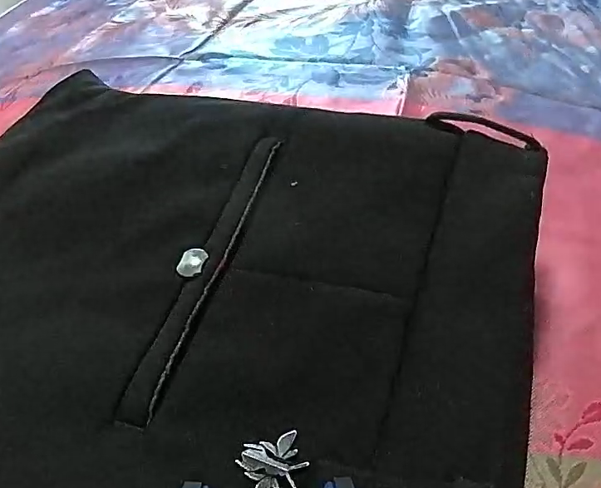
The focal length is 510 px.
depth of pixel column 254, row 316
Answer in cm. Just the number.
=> 14.9
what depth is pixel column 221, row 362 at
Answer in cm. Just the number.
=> 13.9
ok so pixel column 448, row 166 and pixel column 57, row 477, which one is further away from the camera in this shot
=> pixel column 448, row 166
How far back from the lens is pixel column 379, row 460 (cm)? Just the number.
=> 11.8
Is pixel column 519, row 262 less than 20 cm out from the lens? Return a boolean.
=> True
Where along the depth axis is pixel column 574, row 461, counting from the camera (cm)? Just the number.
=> 15.3
